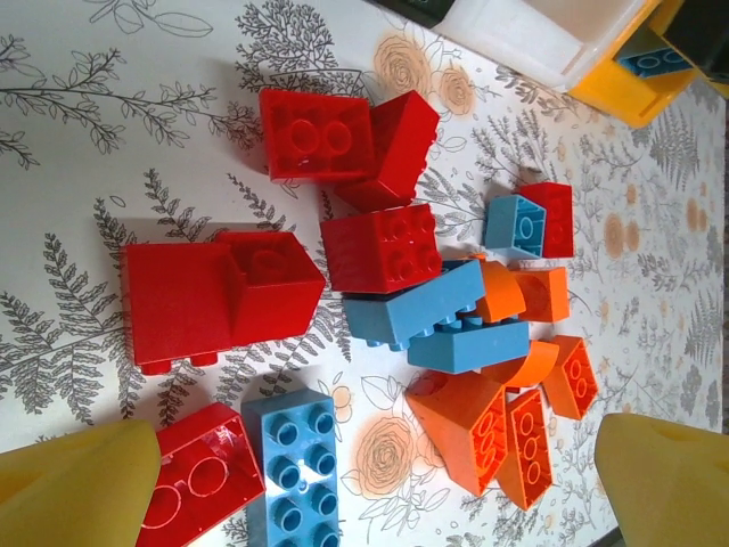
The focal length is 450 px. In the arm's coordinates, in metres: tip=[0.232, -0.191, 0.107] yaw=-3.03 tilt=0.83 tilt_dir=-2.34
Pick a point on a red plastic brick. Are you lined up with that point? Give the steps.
Red plastic brick: pixel (383, 251)
Spot straight below the gripper: (213, 374)
Offset right in the image ≈ 0.051 m
Offset up in the image ≈ 0.046 m
Image right, in the arm's axes = (cos(yaw), sin(yaw)) = (cos(-3.03), sin(-3.03)) = (-0.994, -0.111)
Image up, in the arm's axes = (-sin(yaw), cos(yaw)) = (0.111, -0.994)
Move = offset right × image right + offset up × image up = 0.051 × (-0.994, -0.111) + 0.046 × (0.111, -0.994) = (-0.046, -0.051) m
Target = tip + move = (0.232, -0.191) + (-0.046, -0.051) = (0.186, -0.242) m
Distance to move = √((-0.046)² + (-0.051)²) = 0.069 m
Lined up (within 0.02 m)? 0.069 ≥ 0.02, so no
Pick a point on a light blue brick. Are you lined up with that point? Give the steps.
Light blue brick: pixel (289, 426)
Spot straight below the gripper: (213, 374)
Offset right in the image ≈ 0.022 m
Offset up in the image ≈ -0.020 m
Image right, in the arm's axes = (cos(yaw), sin(yaw)) = (cos(-3.03), sin(-3.03)) = (-0.994, -0.111)
Image up, in the arm's axes = (-sin(yaw), cos(yaw)) = (0.111, -0.994)
Move = offset right × image right + offset up × image up = 0.022 × (-0.994, -0.111) + (-0.020) × (0.111, -0.994) = (-0.024, 0.017) m
Target = tip + move = (0.232, -0.191) + (-0.024, 0.017) = (0.208, -0.174) m
Distance to move = √((-0.024)² + 0.017²) = 0.029 m
Lined up (within 0.02 m)? 0.029 ≥ 0.02, so no
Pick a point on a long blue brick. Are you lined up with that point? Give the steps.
Long blue brick: pixel (467, 344)
Spot straight below the gripper: (213, 374)
Offset right in the image ≈ 0.110 m
Offset up in the image ≈ 0.005 m
Image right, in the arm's axes = (cos(yaw), sin(yaw)) = (cos(-3.03), sin(-3.03)) = (-0.994, -0.111)
Image up, in the arm's axes = (-sin(yaw), cos(yaw)) = (0.111, -0.994)
Move = offset right × image right + offset up × image up = 0.110 × (-0.994, -0.111) + 0.005 × (0.111, -0.994) = (-0.109, -0.017) m
Target = tip + move = (0.232, -0.191) + (-0.109, -0.017) = (0.123, -0.208) m
Distance to move = √((-0.109)² + (-0.017)²) = 0.110 m
Lined up (within 0.02 m)? 0.110 ≥ 0.02, so no
